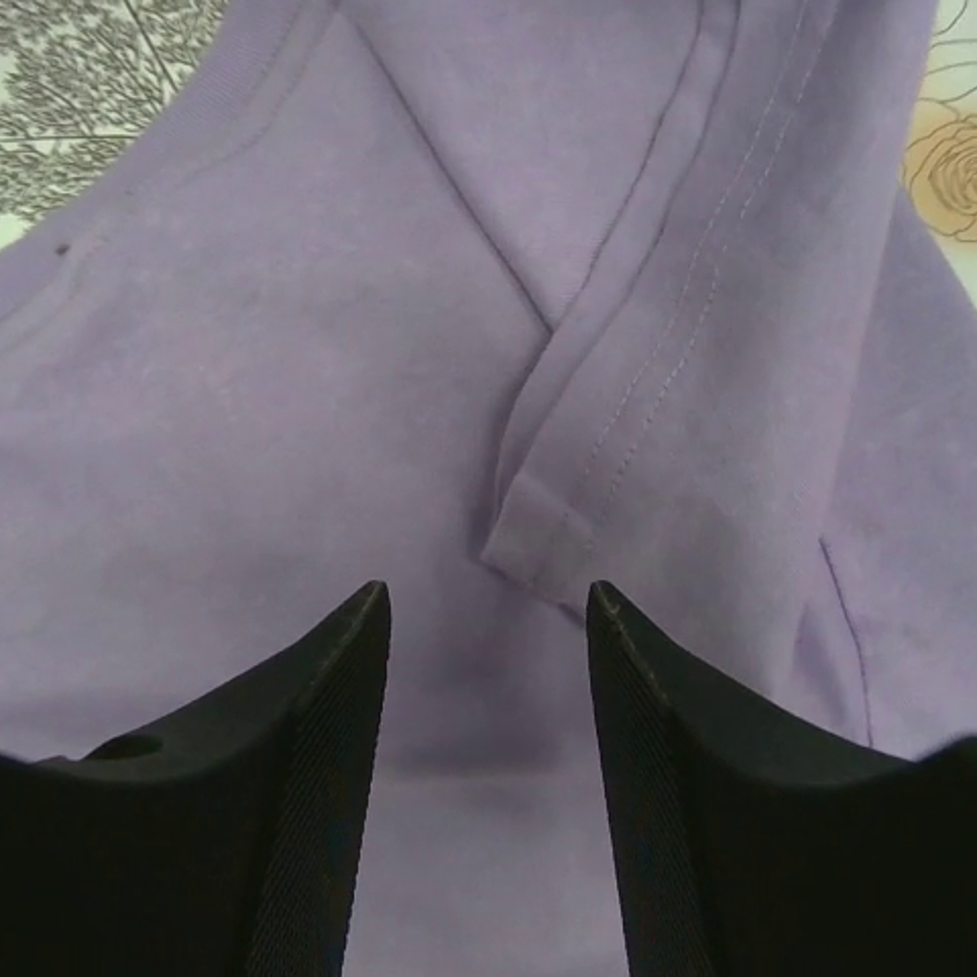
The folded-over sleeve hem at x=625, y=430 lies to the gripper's right.
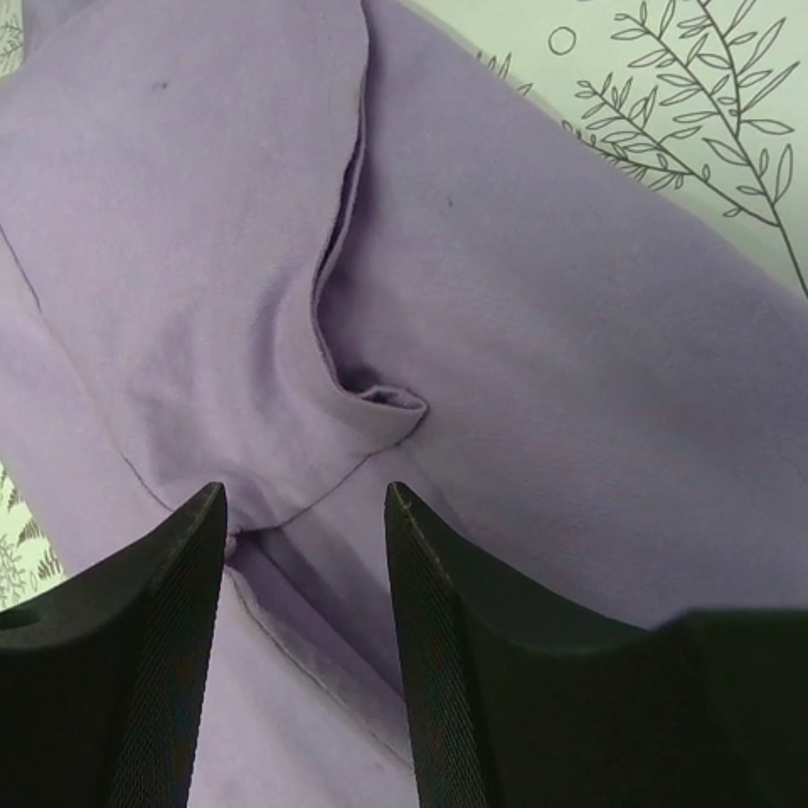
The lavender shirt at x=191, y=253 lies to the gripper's left.
